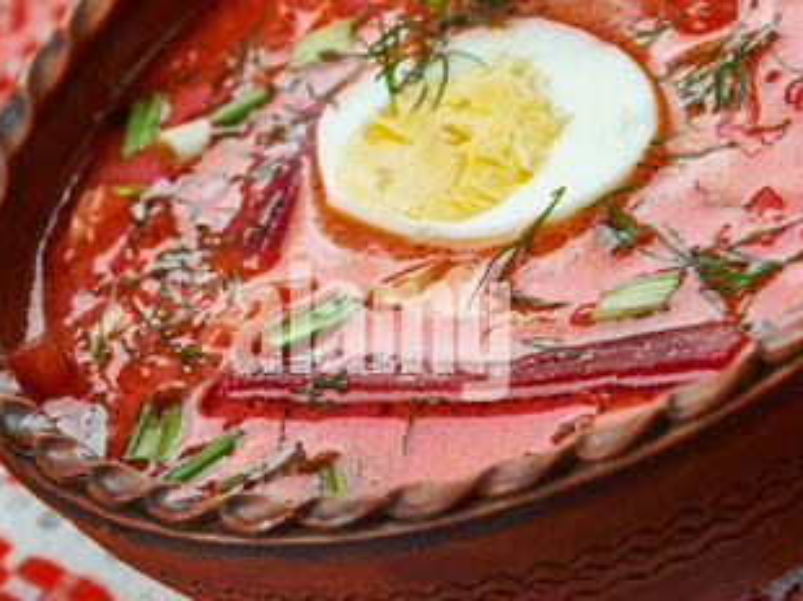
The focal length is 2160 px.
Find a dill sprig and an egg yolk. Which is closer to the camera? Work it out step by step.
Dill sprig: at (731, 262), depth ≈ 28.9 cm
Egg yolk: at (454, 143), depth ≈ 32.8 cm
Depths: 28.9 < 32.8
Answer: dill sprig
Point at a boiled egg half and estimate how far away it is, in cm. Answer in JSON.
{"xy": [488, 136], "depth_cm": 32.5}
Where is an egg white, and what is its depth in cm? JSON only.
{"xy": [571, 156], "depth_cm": 31.8}
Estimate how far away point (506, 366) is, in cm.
29.4
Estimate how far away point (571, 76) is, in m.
0.33
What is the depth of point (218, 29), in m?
0.39
